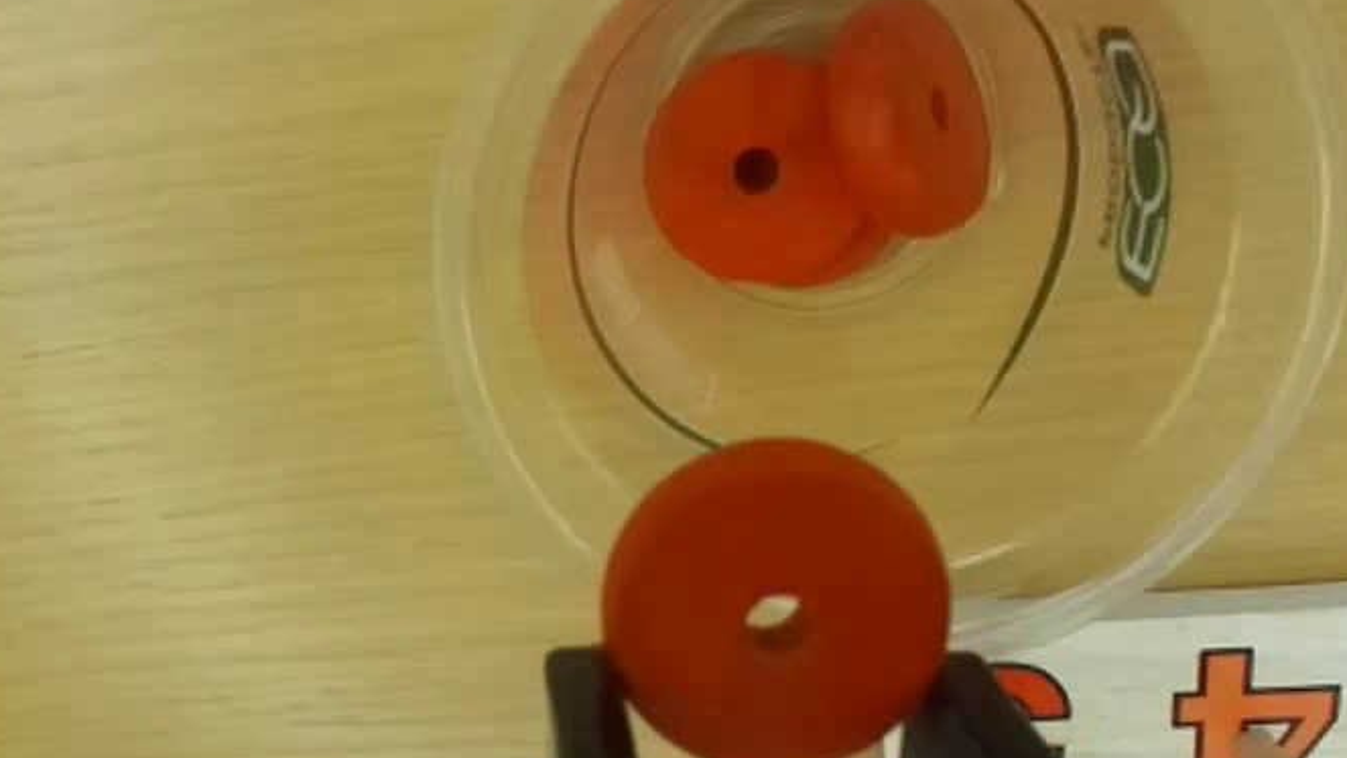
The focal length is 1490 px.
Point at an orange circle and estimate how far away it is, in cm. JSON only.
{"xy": [775, 541], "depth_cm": 15.5}
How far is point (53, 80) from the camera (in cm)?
26.6
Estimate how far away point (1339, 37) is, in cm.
23.8
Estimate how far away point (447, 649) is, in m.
0.303
